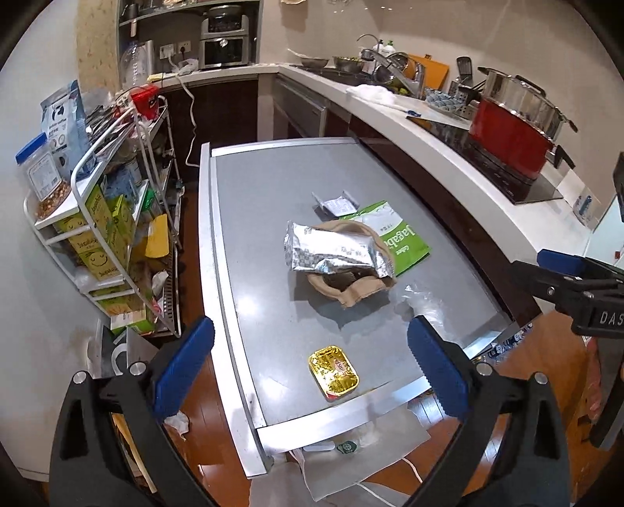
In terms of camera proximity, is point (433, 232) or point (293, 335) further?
point (433, 232)

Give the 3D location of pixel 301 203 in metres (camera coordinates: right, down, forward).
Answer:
(-0.014, -0.082, 0.379)

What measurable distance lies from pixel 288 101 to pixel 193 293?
998 millimetres

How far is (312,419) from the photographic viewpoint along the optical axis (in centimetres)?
18.2

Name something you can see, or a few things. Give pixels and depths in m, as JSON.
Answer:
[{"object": "gold foil tray", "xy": [333, 374], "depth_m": 0.202}, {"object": "silver wrapper", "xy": [331, 250], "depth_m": 0.247}, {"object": "grey table", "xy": [253, 234], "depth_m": 0.327}, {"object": "crumpled brown paper bag", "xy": [351, 291], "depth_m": 0.237}]

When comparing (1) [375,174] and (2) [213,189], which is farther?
(1) [375,174]

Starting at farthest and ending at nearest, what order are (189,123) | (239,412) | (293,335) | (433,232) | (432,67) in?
(189,123) > (432,67) > (433,232) > (293,335) > (239,412)

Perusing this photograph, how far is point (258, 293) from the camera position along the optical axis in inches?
10.56

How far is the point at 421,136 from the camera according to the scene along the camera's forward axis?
347 mm

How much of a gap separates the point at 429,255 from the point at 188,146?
139.8 cm

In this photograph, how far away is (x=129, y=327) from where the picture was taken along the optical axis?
0.55m

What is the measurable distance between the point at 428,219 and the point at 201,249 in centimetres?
36.9

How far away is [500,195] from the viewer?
0.26 metres

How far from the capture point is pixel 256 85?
1082 millimetres

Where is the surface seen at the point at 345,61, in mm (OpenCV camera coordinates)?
(188, -1026, 957)

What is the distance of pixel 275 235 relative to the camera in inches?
12.96

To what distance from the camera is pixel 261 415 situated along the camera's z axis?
0.596 ft

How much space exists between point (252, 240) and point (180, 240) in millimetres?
1098
